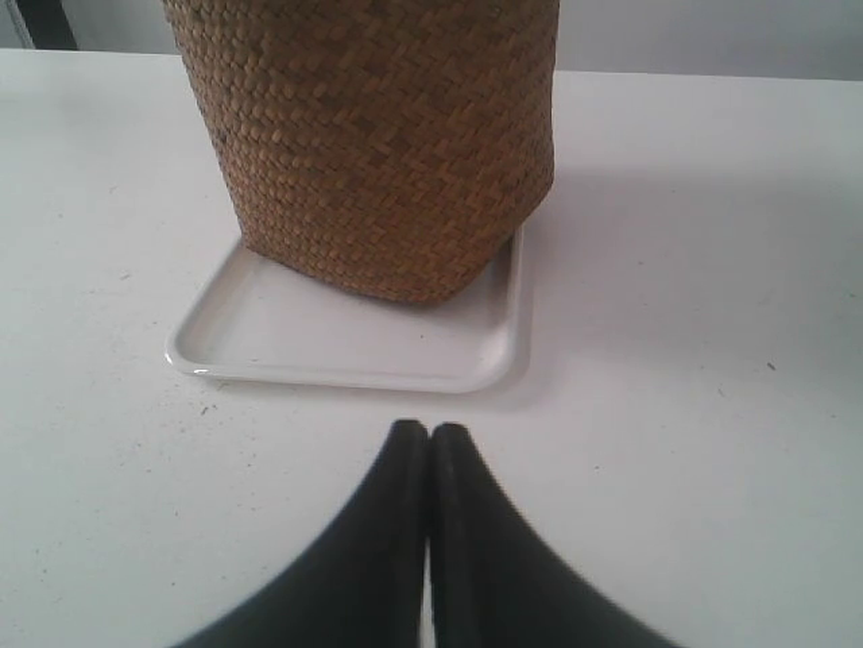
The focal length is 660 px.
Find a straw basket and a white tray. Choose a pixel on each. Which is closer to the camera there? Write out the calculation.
Straw basket: at (379, 128), depth ≈ 31.5 cm
White tray: at (264, 323), depth ≈ 39.9 cm
Comparison: 31.5 < 39.9
Closer to the camera: straw basket
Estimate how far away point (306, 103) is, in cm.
31.1
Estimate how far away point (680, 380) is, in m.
0.341
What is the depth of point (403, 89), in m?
0.304
